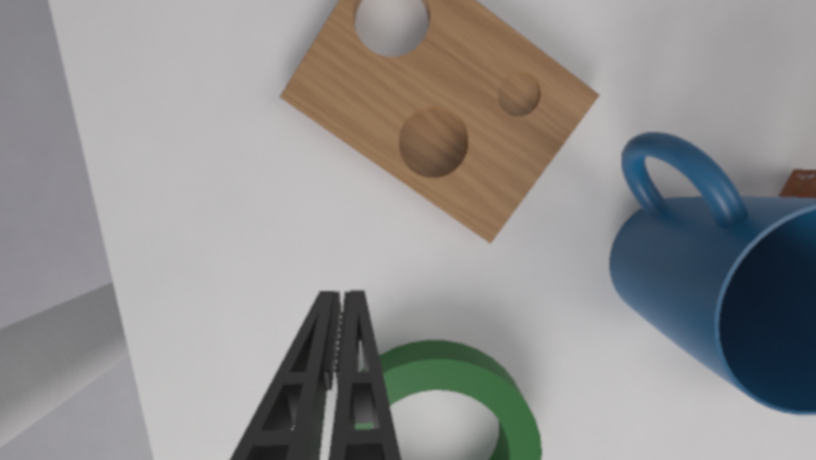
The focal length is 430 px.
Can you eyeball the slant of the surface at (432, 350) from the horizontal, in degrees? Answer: 90 deg
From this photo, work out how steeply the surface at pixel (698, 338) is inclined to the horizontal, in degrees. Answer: 88 deg
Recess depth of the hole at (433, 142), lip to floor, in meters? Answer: 0.01 meters
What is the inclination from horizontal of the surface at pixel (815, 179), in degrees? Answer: 90 deg
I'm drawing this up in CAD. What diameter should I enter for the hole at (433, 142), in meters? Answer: 0.03 meters
